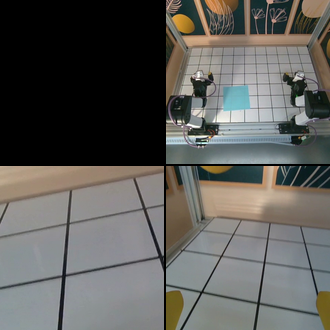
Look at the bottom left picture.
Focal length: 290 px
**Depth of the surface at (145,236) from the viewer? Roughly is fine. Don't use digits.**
Thirty-two centimetres

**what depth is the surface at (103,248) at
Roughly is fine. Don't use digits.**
Thirty-three centimetres

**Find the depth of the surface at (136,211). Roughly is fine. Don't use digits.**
Thirty-seven centimetres

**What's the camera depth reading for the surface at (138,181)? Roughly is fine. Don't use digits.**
Forty-four centimetres

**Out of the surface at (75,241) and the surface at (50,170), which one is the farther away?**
The surface at (50,170)

